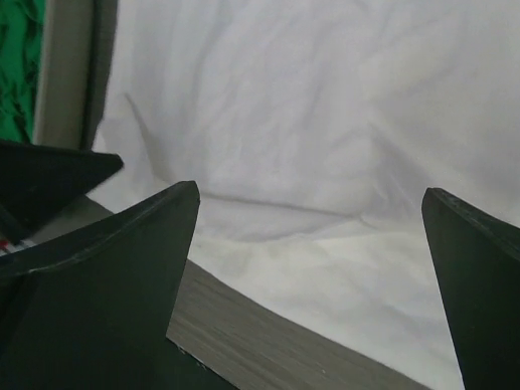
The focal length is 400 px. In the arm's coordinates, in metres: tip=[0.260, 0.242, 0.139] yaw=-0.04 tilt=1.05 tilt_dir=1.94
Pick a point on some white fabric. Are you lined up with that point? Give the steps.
White fabric: pixel (321, 63)
Where the gripper would land if it went straight down: (421, 184)
Error right in the image: about -0.077 m
Error up in the image: about 0.088 m
Image right, in the arm's axes = (cos(yaw), sin(yaw)) = (cos(-0.04), sin(-0.04)) = (0.999, -0.040)
Image up, in the arm's axes = (-sin(yaw), cos(yaw)) = (0.040, 0.999)
Move = error right * image right + error up * image up = -0.077 * (0.999, -0.040) + 0.088 * (0.040, 0.999) = (-0.073, 0.091) m
Goal = tip + move = (0.260, 0.242) + (-0.073, 0.091) = (0.187, 0.333) m
Distance to move = sqrt((-0.073)^2 + 0.091^2) = 0.117 m
Lined up (within 0.02 m)? 0.117 >= 0.02, so no
